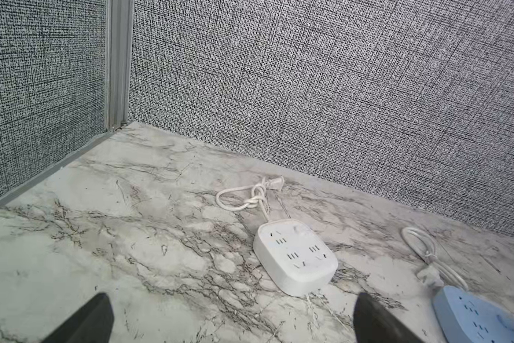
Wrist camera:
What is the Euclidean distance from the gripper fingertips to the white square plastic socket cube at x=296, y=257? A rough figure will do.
Approximately 10 inches

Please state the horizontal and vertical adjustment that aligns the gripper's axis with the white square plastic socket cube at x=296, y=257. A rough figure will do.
4 inches right and 6 inches down

